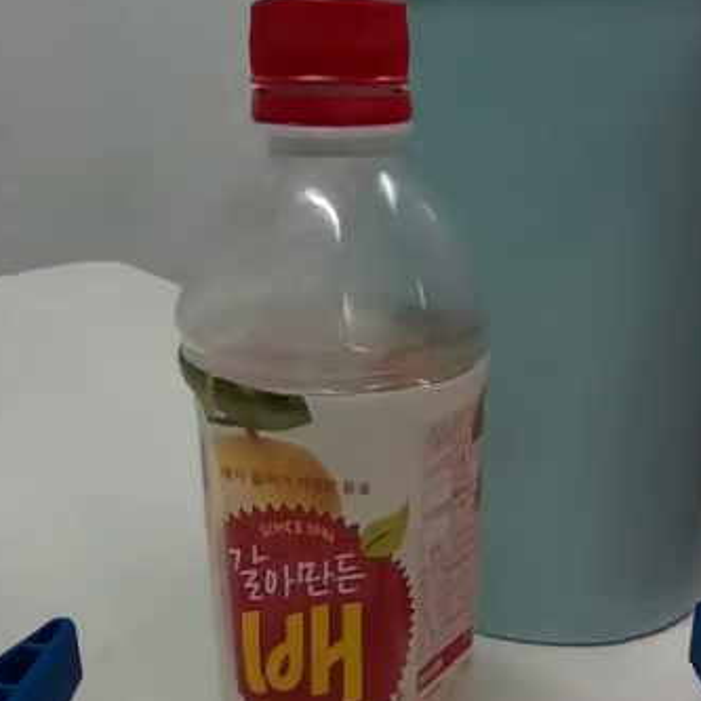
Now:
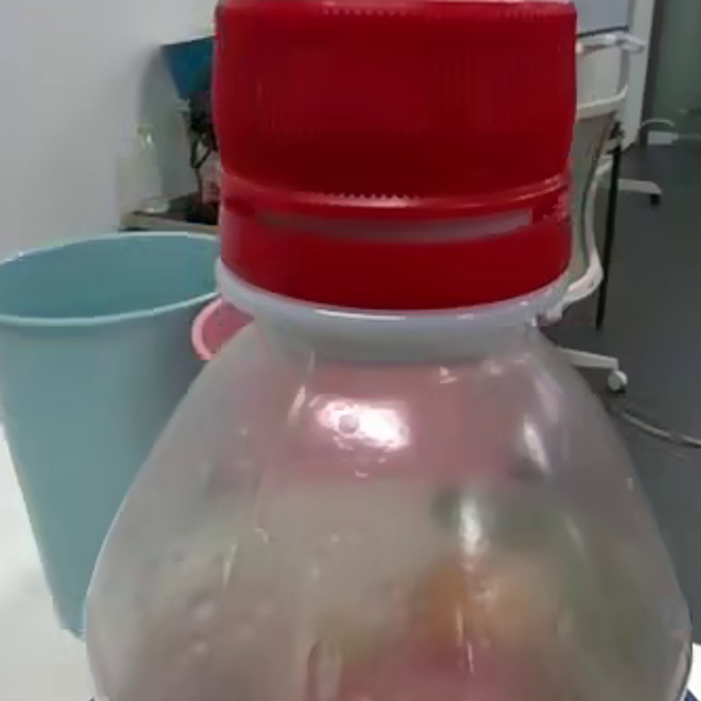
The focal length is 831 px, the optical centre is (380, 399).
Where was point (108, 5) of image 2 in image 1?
out of view
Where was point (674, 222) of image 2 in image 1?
out of view
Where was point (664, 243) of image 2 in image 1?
out of view
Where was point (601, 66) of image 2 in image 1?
out of view
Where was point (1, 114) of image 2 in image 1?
hidden
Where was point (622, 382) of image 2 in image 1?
out of view
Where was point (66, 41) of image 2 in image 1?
hidden
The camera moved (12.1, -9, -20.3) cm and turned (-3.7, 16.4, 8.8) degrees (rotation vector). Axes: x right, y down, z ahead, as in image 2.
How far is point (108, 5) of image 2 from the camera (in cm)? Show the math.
Match in image 1: out of view, so can't triangulate
Depth ≈ 181.0 cm
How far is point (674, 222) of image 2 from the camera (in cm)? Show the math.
Match in image 1: out of view, so can't triangulate
Depth ≈ 449.1 cm
